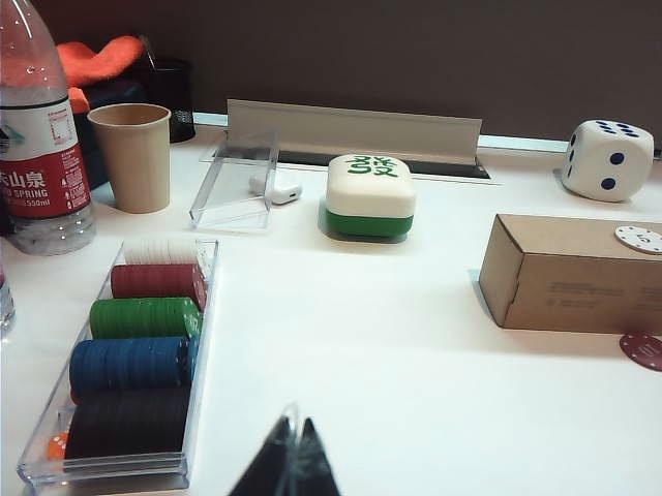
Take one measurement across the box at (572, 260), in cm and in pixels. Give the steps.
Physical span ~ 8.9 cm
Edges: (569, 331), (575, 218)
Span in the image = sqrt((575 - 569)**2 + (331 - 218)**2) = 113 px
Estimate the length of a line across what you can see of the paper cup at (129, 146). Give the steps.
Physical span ~ 10.8 cm
Edges: (129, 103), (129, 212)
Span in the image = 212 - 103 = 109 px
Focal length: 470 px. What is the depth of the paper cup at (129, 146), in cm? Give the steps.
Distance = focal length * physical span / span in the image = 470 * 10.8 / 109 = 46.6 cm
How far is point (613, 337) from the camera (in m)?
0.360
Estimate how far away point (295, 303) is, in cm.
37.0
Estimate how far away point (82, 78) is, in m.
0.531
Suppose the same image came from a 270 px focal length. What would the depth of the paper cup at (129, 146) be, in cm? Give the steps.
Distance = focal length * physical span / span in the image = 270 * 10.8 / 109 = 26.8 cm
